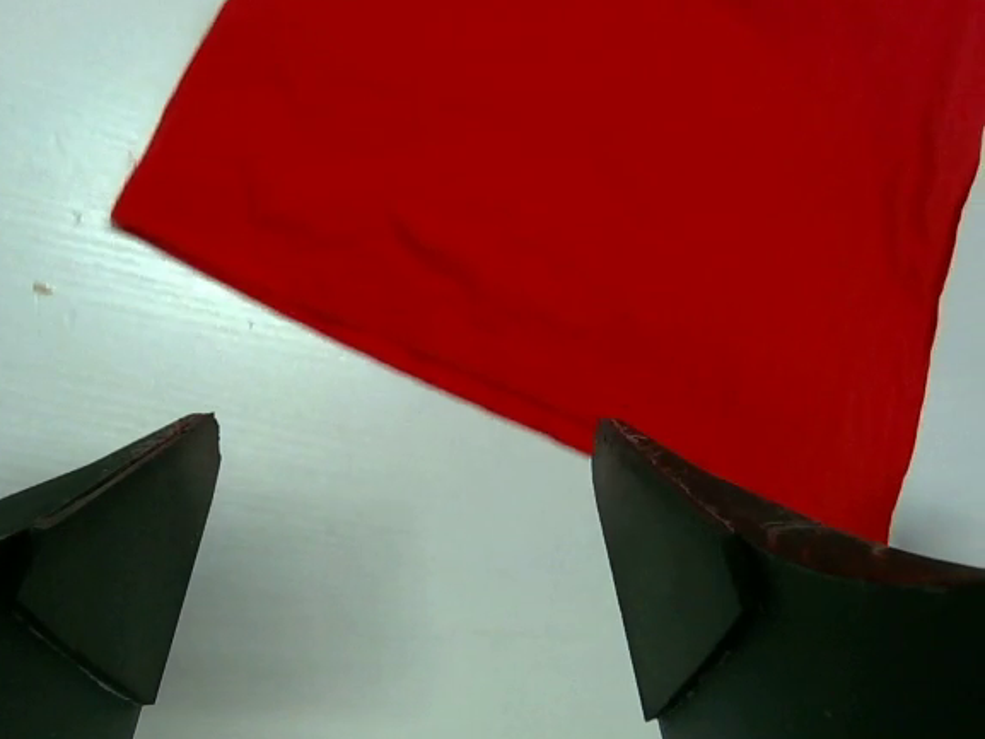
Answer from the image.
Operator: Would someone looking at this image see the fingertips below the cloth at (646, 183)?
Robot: yes
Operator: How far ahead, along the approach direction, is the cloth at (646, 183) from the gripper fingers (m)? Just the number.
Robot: 0.210
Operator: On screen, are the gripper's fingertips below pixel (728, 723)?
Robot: no
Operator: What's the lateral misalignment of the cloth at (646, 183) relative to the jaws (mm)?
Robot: right by 119
